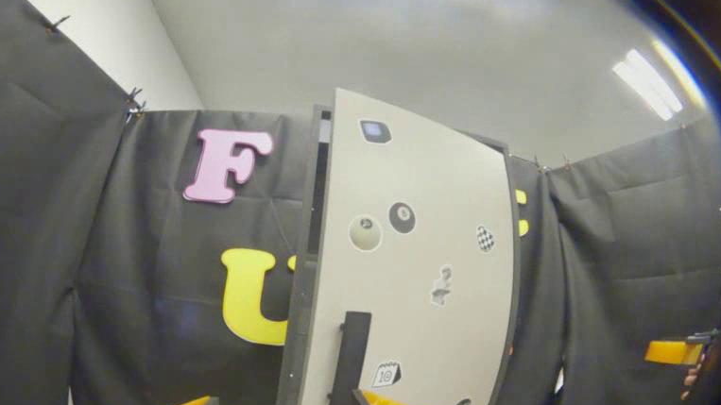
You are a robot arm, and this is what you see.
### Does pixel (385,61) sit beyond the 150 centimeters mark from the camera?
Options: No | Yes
Yes

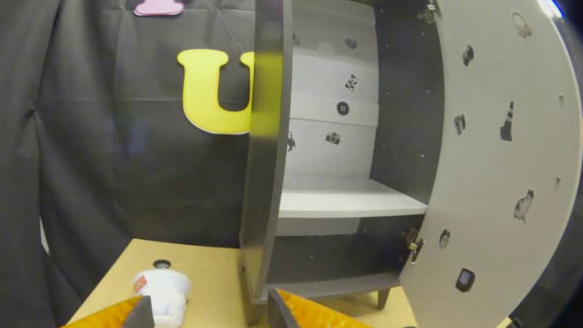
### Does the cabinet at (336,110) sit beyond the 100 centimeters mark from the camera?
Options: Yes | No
No

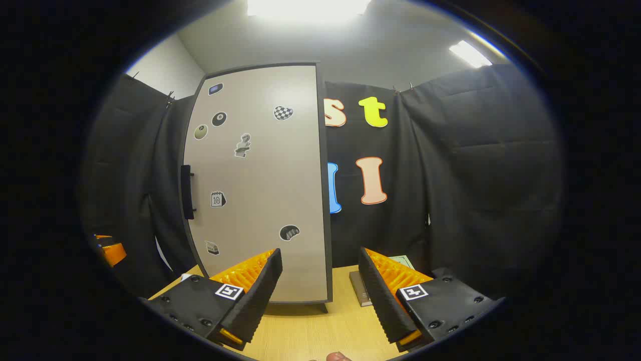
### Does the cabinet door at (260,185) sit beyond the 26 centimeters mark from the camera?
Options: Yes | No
Yes

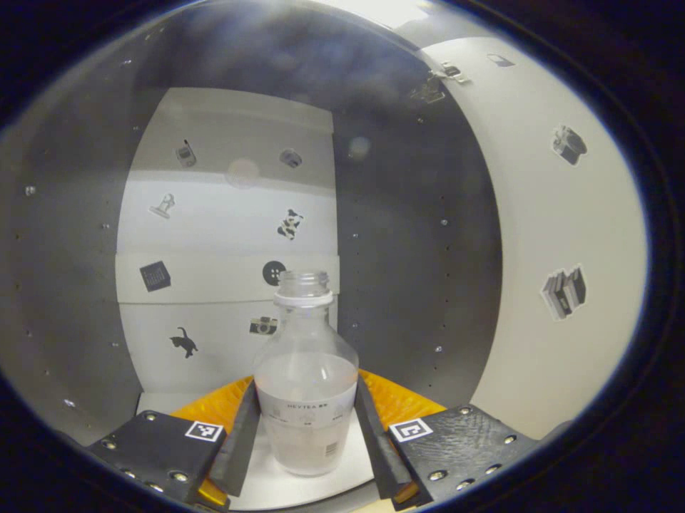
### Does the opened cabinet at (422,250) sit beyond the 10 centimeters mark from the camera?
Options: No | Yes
Yes

